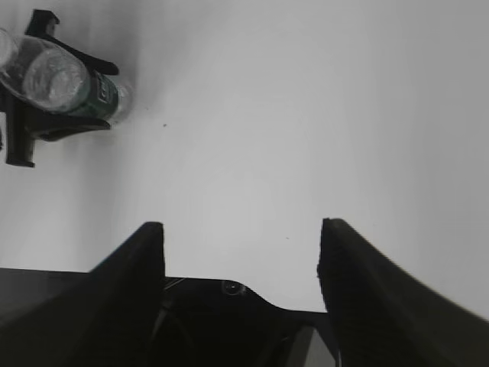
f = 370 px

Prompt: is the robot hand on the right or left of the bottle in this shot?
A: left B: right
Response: B

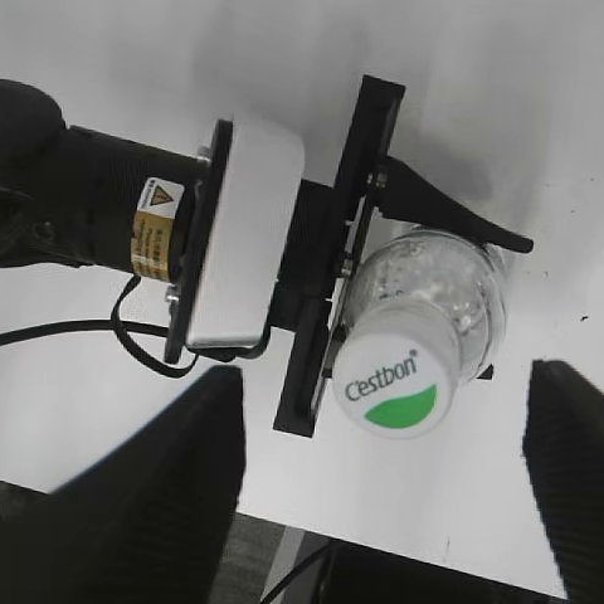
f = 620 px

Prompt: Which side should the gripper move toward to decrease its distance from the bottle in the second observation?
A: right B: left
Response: A

